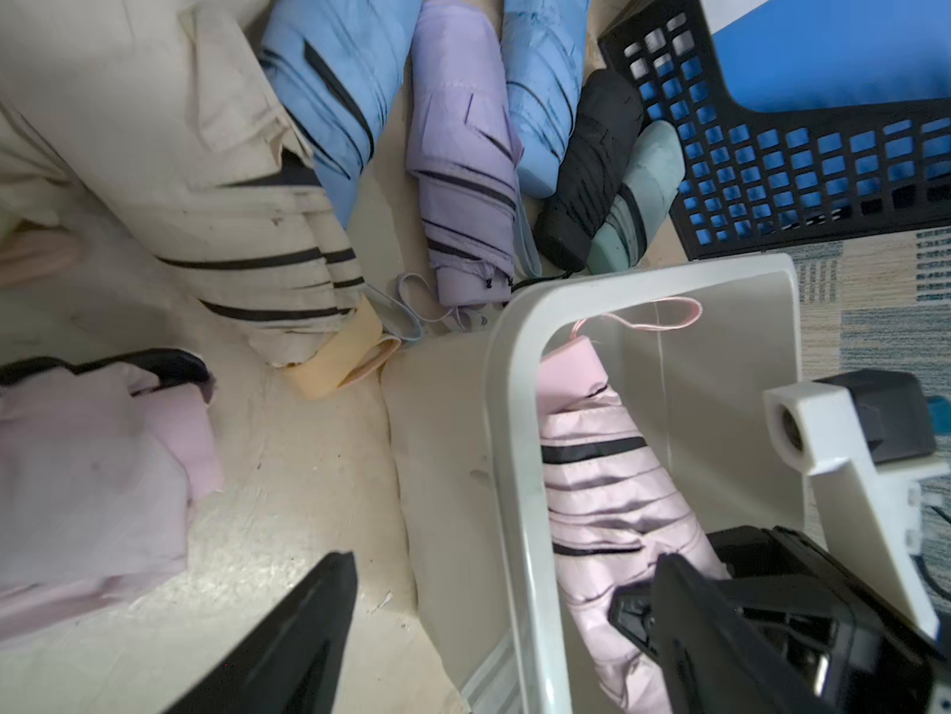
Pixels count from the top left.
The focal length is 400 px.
Is the black lattice file holder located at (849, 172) at a distance of less than 0.2m from the tips of the gripper fingers?
Answer: No
